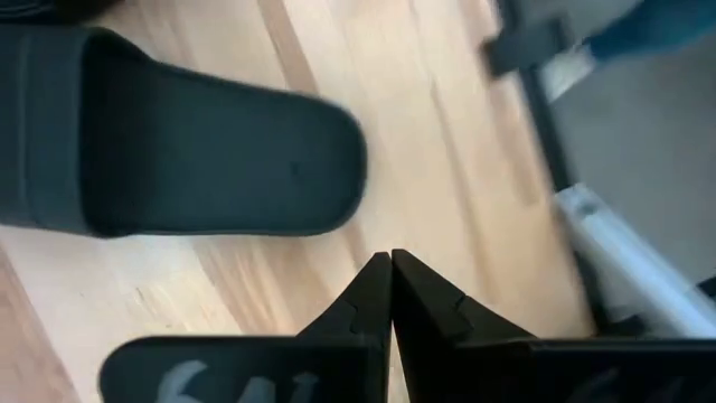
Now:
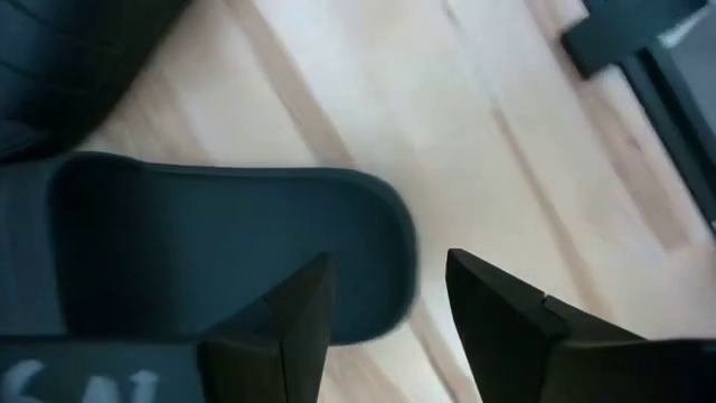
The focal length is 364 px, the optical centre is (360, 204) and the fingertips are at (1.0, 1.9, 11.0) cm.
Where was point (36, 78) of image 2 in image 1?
out of view
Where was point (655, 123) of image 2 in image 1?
[531, 120]
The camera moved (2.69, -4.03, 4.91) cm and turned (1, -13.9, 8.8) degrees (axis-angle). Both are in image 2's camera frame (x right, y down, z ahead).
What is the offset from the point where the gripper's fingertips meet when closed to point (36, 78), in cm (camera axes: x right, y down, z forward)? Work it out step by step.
Same point in image 1: out of view, so can't triangulate
Depth by eye ≈ 15.1 cm
Right of the camera ≈ -13.7 cm
Down from the camera ≈ -5.3 cm
Offset = (right, down, depth) − fingertips = (-13.7, -5.3, 15.1) − (1.0, 1.9, 11.0) = (-14.7, -7.2, 4.1) cm
Between the fingers? no
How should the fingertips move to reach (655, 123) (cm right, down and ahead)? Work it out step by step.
Same point in image 1: (531, 120)
Lens distortion: small
Without the rotation = (531, 120) rotated by (-1, 13.9, -8.8) degrees = (636, 77)
Disparity in y = 77 − 123 = -46 px
Pixels from centre = 77 − 204 = -127 px
Depth = (focal length × move down − pixels from centre × move ahead) ÷ disparity = (364 × (-4.03) − (-127) × 4.91) ÷ (-46) = (-1466.92 − (-623.57)) ÷ (-46) = -843.35 ÷ (-46) = 18.3 cm
Right of the camera ≈ 15.0 cm
Down from the camera ≈ -4.2 cm
Offset = (right, down, depth) − fingertips = (15.0, -4.2, 18.3) − (1.0, 1.9, 11.0) = (14.0, -6.1, 7.3) cm
Between the fingers? no
